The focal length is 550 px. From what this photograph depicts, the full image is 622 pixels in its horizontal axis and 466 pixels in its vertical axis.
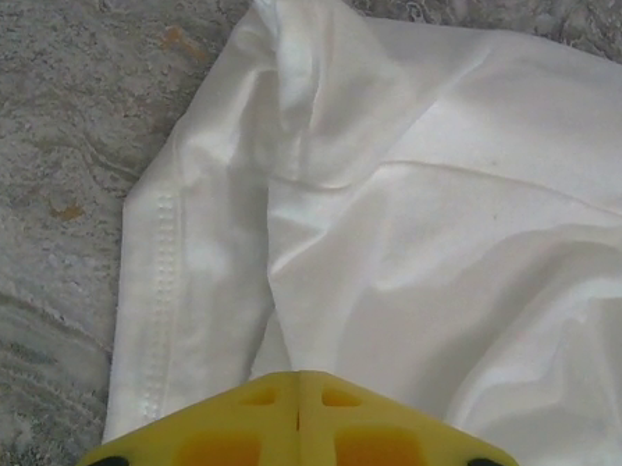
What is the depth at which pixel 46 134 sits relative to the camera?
157mm

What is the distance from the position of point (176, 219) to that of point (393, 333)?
0.265 ft

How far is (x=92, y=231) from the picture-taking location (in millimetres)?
164

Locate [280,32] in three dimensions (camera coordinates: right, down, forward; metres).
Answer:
(-0.008, -0.054, 0.145)

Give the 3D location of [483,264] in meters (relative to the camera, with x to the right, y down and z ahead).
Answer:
(0.059, 0.011, 0.191)

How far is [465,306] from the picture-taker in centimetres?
19.2

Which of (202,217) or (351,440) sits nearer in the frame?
(351,440)

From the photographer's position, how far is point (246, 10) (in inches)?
6.85

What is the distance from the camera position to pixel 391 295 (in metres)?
0.18

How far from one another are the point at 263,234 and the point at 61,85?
0.08m

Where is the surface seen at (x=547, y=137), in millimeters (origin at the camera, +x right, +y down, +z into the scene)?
(76, -31, 177)

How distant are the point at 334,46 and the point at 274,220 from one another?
52 mm

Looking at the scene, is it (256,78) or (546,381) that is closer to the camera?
(256,78)

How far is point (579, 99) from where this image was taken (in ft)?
0.60

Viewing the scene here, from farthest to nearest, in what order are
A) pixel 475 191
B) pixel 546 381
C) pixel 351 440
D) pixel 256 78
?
1. pixel 546 381
2. pixel 475 191
3. pixel 256 78
4. pixel 351 440

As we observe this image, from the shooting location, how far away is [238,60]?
6.40 inches

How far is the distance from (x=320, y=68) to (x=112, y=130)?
0.07 meters

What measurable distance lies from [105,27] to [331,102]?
0.07 metres

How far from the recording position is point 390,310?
18.4 centimetres

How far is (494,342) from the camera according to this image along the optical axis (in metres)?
0.19

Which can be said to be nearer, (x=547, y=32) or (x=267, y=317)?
(x=267, y=317)

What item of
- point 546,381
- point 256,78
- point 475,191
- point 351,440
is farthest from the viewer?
point 546,381

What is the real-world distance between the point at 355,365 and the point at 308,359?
20 millimetres
